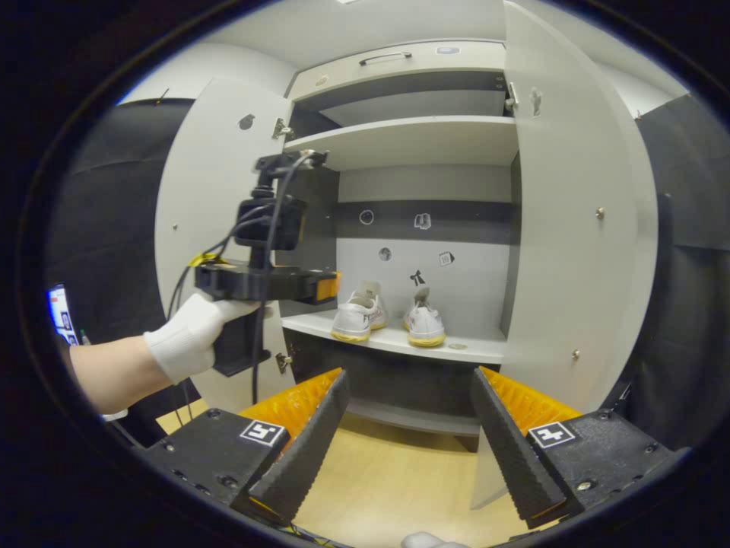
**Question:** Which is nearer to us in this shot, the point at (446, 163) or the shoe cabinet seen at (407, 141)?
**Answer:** The shoe cabinet seen at (407, 141)

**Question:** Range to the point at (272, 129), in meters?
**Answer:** Around 0.419 m

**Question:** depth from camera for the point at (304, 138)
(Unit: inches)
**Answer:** Around 17.7 in

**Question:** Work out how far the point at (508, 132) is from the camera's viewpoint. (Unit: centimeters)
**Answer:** Around 30.6 cm

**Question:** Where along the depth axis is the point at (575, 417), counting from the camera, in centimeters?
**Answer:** Around 5.2 cm

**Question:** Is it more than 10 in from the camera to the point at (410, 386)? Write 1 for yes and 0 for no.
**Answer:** 1

